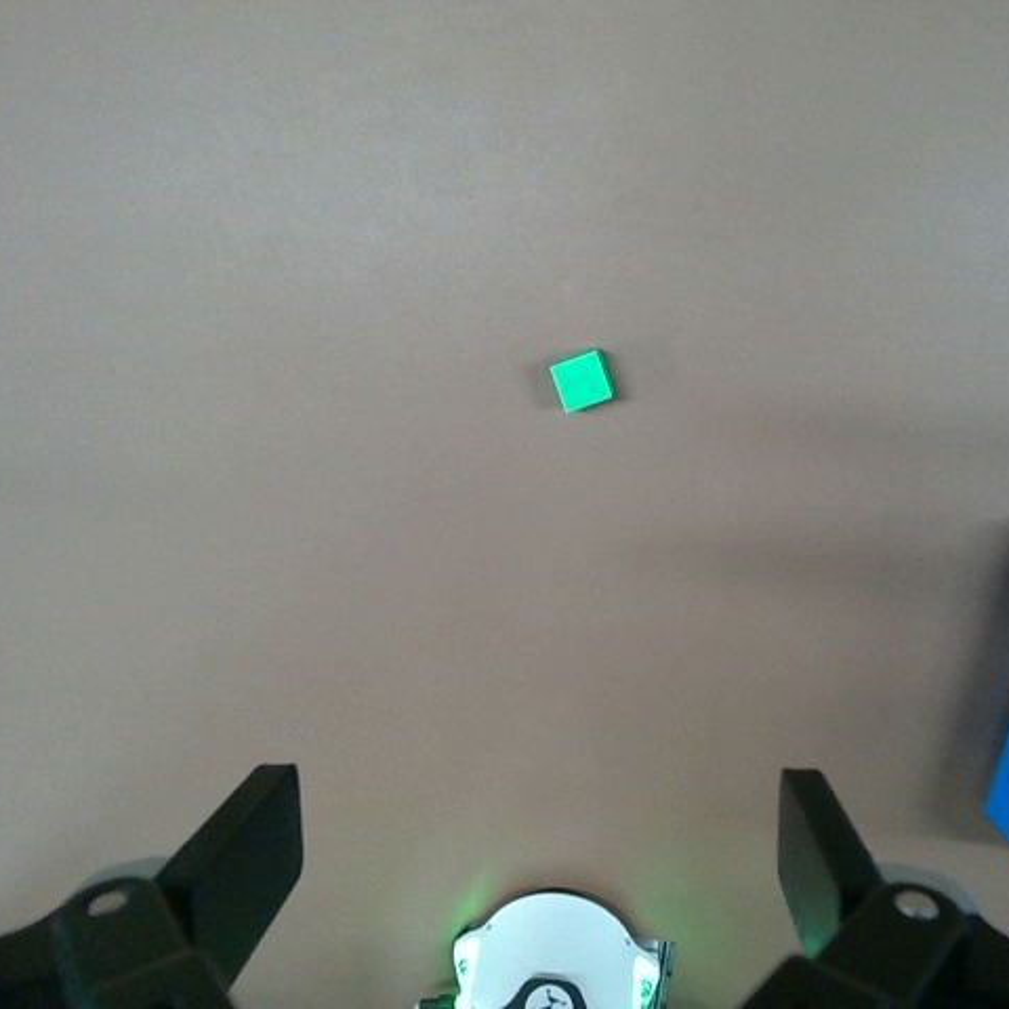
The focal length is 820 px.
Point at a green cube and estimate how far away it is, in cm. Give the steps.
Location: (581, 381)
Edge pixels: (555, 391), (609, 372)
Span in pixels = sqrt((609 - 555)^2 + (391 - 372)^2) = 57 px
Actual span ≈ 4.0 cm
Depth = focal length * actual span / span in pixels = 820 * 4.0 / 57 = 57.5 cm
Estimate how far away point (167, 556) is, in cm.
64.7
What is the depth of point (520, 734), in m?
0.66
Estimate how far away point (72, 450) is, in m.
0.63
